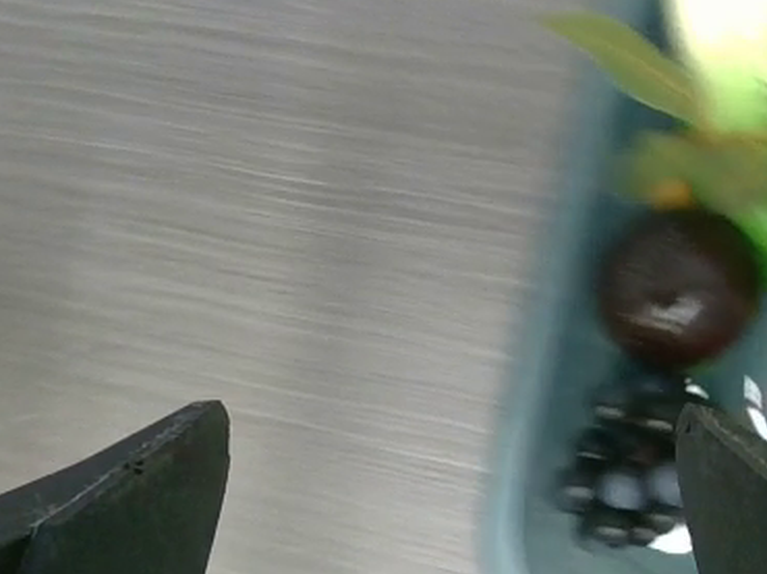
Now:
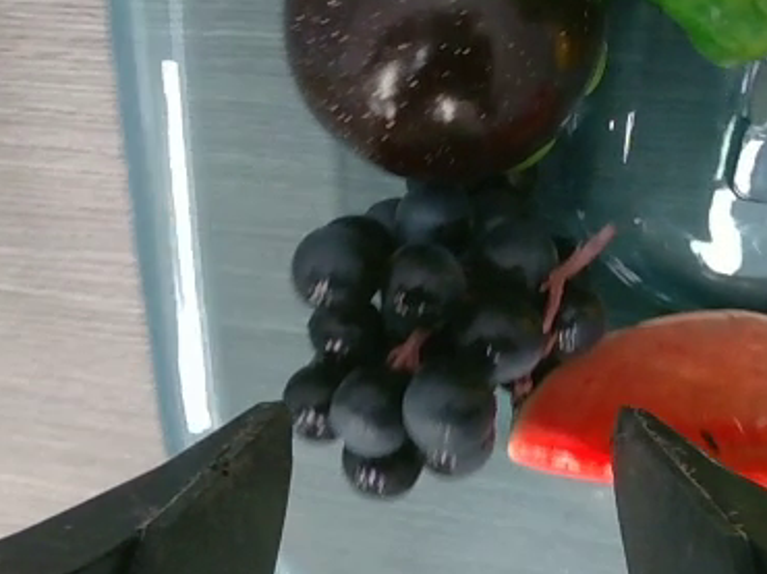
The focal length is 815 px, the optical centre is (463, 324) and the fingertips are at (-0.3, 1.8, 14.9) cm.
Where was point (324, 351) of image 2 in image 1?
[580, 456]
